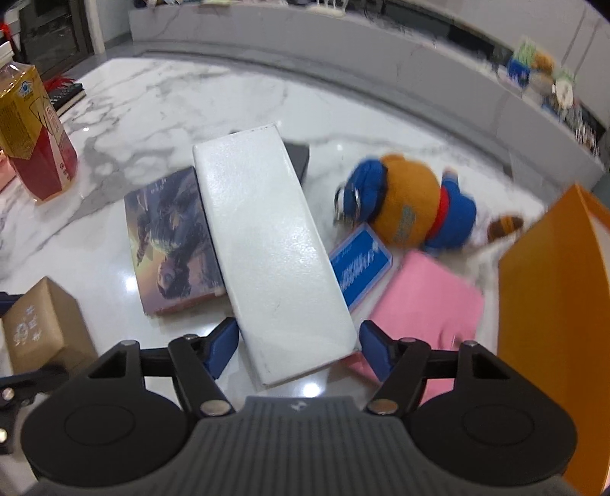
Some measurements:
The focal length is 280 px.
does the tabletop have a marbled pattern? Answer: Yes, it's white with grey marble veining.
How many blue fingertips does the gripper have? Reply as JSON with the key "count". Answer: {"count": 2}
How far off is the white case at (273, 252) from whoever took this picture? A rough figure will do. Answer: 5 inches
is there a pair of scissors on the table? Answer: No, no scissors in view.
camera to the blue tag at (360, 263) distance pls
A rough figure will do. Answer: 8 inches
